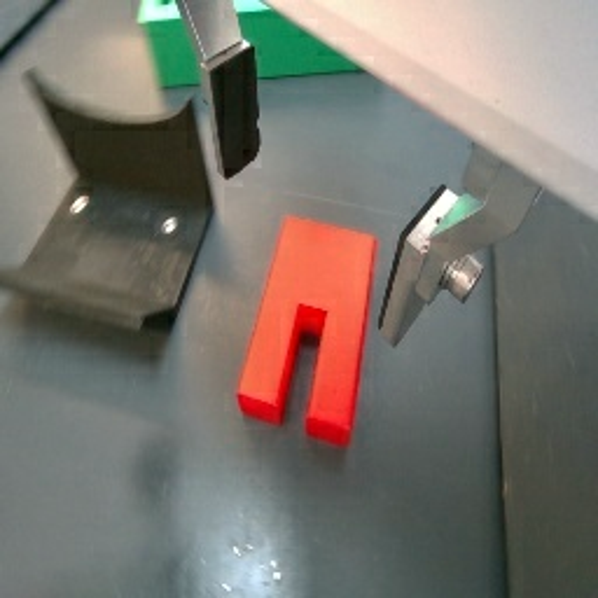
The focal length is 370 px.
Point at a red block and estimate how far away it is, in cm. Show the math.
Position in the image: (321, 274)
Opposite edges: (259, 317), (362, 341)
Span in the image = √((362 − 259)² + (341 − 317)²) = 106 px
Actual span ≈ 6.0 cm
Depth = focal length × actual span ÷ span in the image = 370 × 6.0 ÷ 106 = 20.9 cm
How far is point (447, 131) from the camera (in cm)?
31.9
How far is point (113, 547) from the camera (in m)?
0.187
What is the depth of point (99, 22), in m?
0.417
